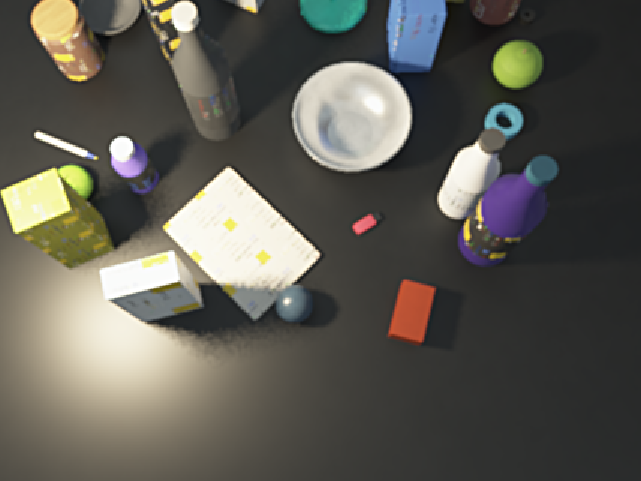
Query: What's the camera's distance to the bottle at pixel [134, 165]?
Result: about 40.0 in
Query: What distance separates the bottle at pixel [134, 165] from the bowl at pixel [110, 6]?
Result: about 14.2 in
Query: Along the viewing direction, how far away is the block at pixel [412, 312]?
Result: about 40.0 in
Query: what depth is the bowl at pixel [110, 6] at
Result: about 47.0 in
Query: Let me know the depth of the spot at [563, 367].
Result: about 40.6 in
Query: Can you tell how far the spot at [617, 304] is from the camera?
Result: about 41.6 in
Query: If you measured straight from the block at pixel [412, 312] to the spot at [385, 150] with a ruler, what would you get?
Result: about 10.2 in
